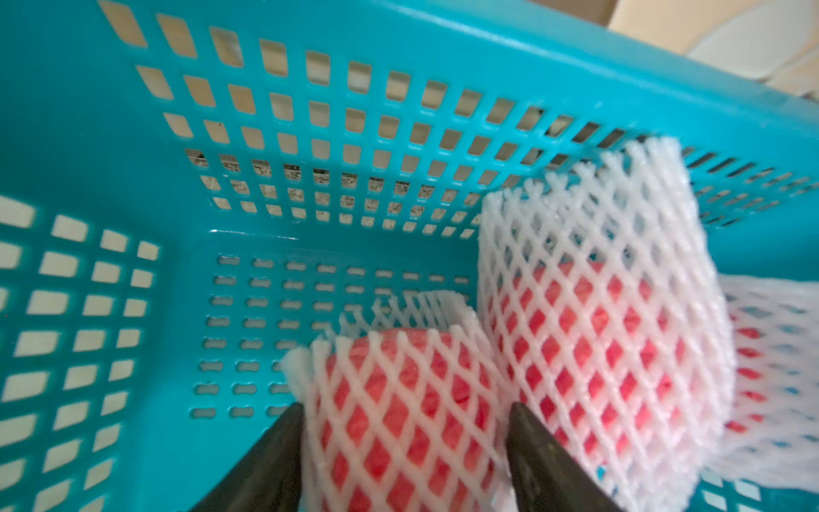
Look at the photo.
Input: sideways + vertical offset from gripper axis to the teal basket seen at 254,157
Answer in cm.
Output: Left by 5.4 centimeters and up by 7.1 centimeters
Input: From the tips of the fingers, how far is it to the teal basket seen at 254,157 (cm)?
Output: Approx. 9.9 centimeters
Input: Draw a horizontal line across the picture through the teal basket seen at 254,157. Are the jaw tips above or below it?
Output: Below
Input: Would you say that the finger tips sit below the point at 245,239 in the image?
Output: Yes
